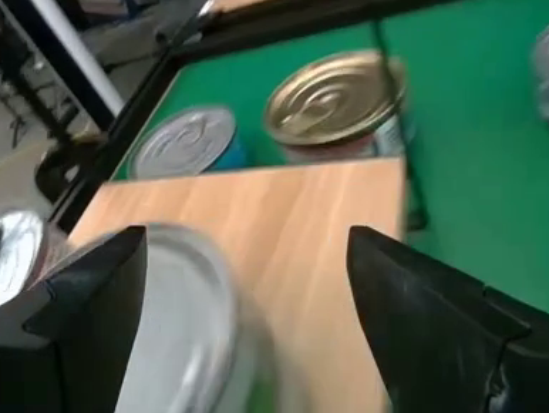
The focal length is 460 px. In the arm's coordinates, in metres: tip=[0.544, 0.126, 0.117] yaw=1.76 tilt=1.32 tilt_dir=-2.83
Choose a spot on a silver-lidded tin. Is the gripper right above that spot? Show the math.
Silver-lidded tin: at (184, 309)
Going straight down, the gripper lands at: (345, 394)
Gap right in the image ≈ -0.026 m
Gap up in the image ≈ 0.000 m
Image right, in the arm's axes = (cos(yaw), sin(yaw)) = (cos(1.76), sin(1.76)) = (-0.188, 0.982)
Image up, in the arm's axes = (-sin(yaw), cos(yaw)) = (-0.982, -0.188)
Move = gap right · image right + gap up · image up = -0.026 · (-0.188, 0.982) + 0.000 · (-0.982, -0.188) = (0.005, -0.026) m
New position = tip + move = (0.544, 0.126) + (0.005, -0.026) = (0.549, 0.100) m
Length of the move = √(0.005² + (-0.026)²) = 0.026 m
Lined up (within 0.02 m)? 0.026 ≥ 0.02, so no
